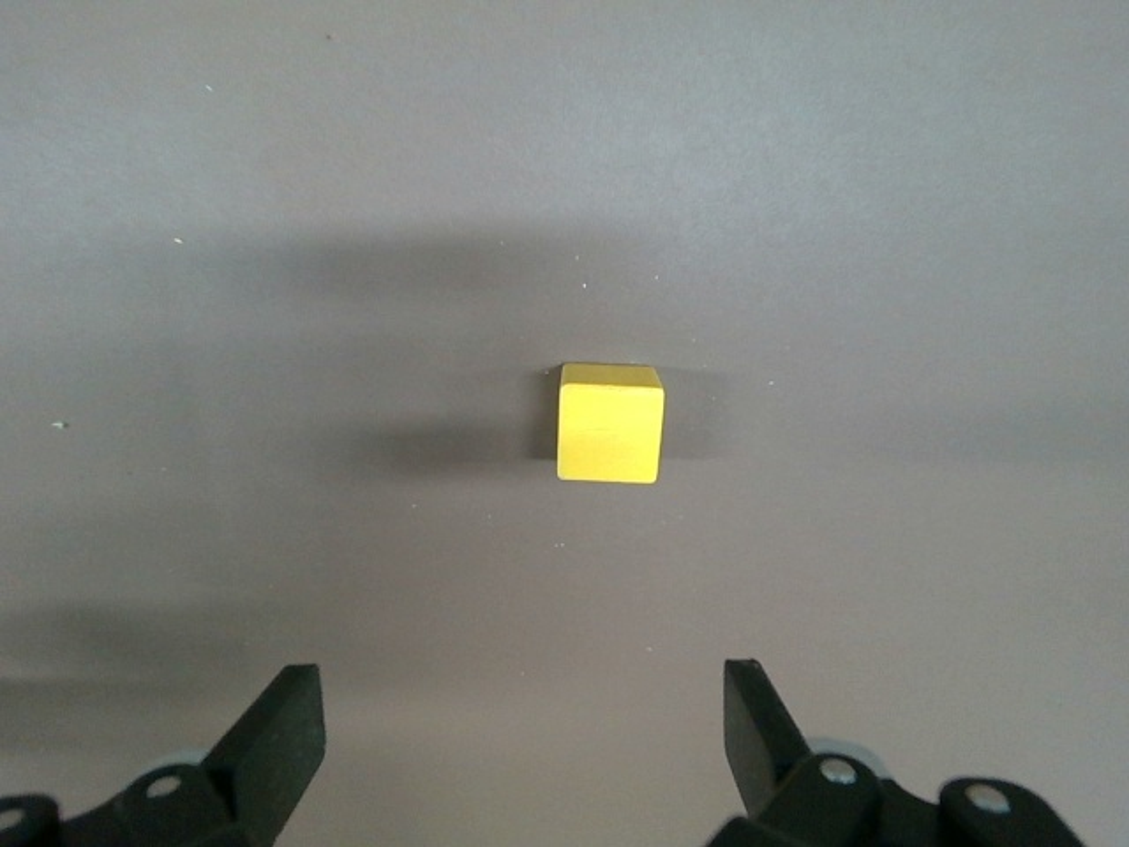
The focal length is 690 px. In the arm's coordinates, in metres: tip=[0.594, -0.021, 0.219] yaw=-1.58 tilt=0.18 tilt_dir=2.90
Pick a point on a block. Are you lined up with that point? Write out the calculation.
Block: at (611, 424)
Going straight down, the gripper lands at: (558, 441)
Gap right in the image: about 0.026 m
Gap up in the image: about 0.008 m
Image right, in the arm's axes = (cos(yaw), sin(yaw)) = (cos(-1.58), sin(-1.58)) = (-0.009, -1.000)
Image up, in the arm's axes = (-sin(yaw), cos(yaw)) = (1.000, -0.009)
Move = gap right * image right + gap up * image up = 0.026 * (-0.009, -1.000) + 0.008 * (1.000, -0.009) = (0.008, -0.026) m
Target = tip + move = (0.594, -0.021) + (0.008, -0.026) = (0.602, -0.047) m
Distance to move = sqrt(0.008^2 + (-0.026)^2) = 0.027 m
Lined up (within 0.02 m)? 0.027 >= 0.02, so no
